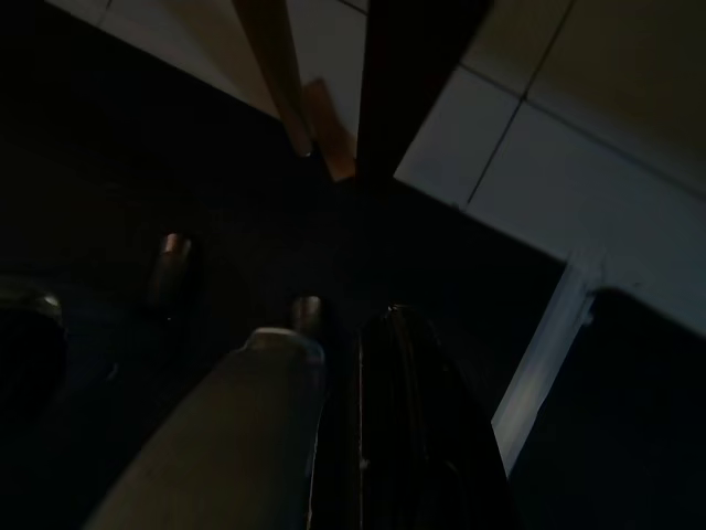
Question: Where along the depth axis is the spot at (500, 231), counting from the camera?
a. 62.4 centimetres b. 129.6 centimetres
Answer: a.

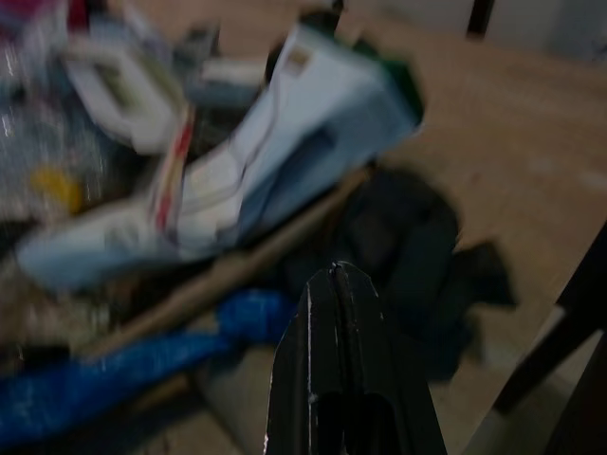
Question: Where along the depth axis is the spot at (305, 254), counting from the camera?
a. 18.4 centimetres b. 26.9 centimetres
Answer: a.

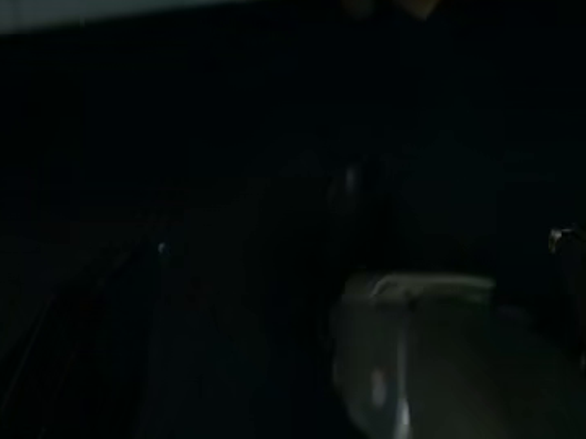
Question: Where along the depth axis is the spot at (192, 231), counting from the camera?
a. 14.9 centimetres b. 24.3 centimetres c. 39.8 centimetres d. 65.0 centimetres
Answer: d.

